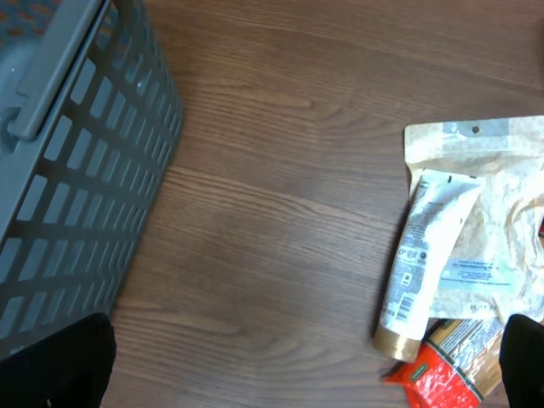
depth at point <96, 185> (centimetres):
27.9
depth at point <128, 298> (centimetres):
43.8
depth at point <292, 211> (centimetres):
44.2
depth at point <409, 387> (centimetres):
37.7
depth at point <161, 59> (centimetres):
32.7
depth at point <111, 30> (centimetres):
23.5
